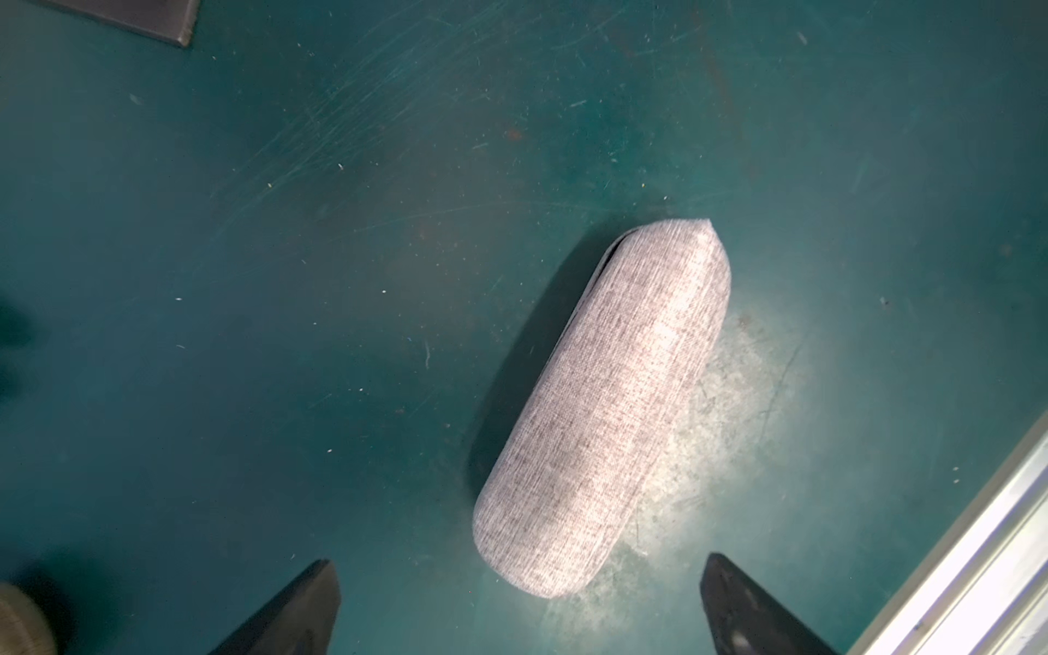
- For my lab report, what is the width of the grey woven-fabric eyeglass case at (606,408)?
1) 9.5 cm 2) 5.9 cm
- 2)
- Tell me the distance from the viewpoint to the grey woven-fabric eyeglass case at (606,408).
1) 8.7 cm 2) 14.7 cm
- 2)
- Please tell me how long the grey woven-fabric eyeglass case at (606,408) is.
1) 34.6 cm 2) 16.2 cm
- 2)
